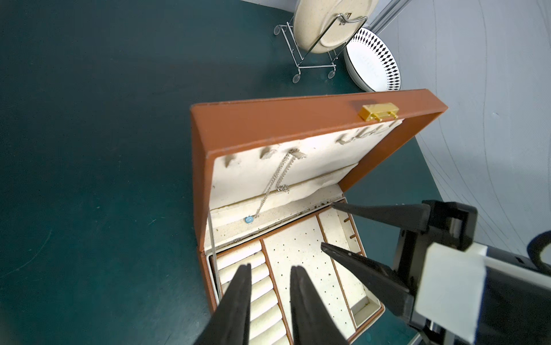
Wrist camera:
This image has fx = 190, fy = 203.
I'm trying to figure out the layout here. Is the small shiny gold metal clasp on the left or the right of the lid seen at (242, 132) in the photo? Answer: right
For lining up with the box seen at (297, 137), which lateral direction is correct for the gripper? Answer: right
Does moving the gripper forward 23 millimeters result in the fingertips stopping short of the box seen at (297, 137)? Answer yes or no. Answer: yes
